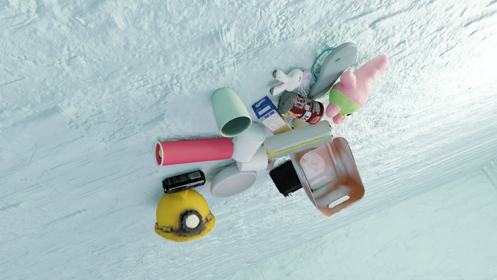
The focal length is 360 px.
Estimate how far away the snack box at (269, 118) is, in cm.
107.0
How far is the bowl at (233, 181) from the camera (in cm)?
127.8
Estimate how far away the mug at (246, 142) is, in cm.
108.4
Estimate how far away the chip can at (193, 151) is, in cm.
102.8
